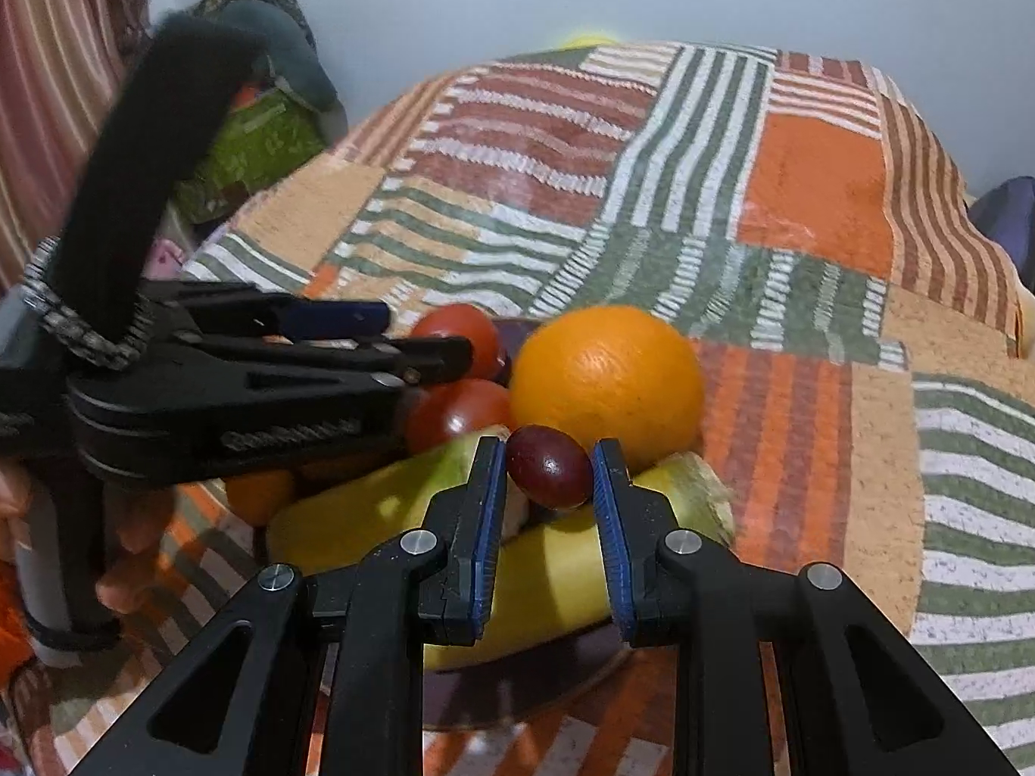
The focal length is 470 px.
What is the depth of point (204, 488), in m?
0.209
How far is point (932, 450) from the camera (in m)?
0.148
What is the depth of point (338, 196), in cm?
38.7
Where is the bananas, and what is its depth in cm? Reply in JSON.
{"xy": [558, 566], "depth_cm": 12.7}
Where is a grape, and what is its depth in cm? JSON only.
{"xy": [549, 465], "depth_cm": 11.7}
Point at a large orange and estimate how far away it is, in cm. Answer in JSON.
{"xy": [609, 388], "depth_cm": 13.7}
